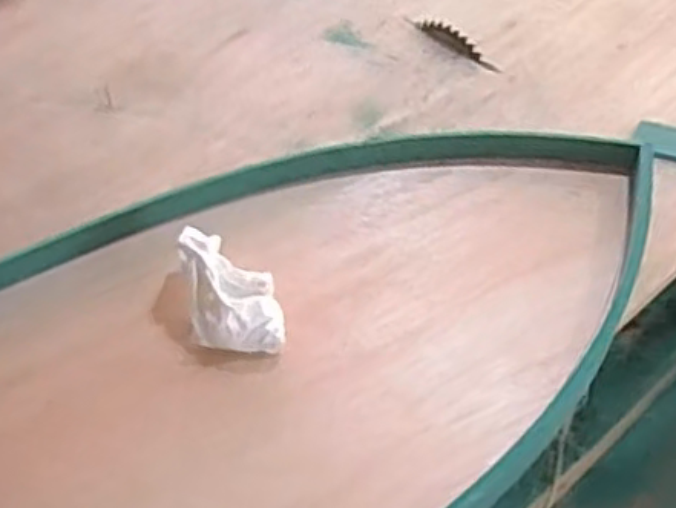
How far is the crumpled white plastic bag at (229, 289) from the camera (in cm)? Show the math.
Edge pixels: (219, 237), (219, 353)
Actual size ≈ 11.2 cm
Apparent size = 353 - 237 = 116 px
Focal length ≈ 910 px
Distance from the camera = focal length · actual size / apparent size = 910 · 11.2 / 116 = 87.9 cm
